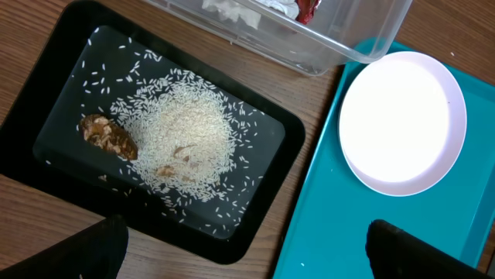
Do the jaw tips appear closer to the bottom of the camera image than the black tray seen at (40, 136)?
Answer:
Yes.
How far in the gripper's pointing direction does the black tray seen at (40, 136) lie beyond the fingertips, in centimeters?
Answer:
Approx. 17 cm.
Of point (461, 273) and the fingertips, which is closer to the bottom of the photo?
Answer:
Point (461, 273) is nearer the bottom of the photo than the fingertips.
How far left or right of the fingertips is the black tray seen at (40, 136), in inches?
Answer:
Roughly 9 in to the left for the black tray seen at (40, 136).
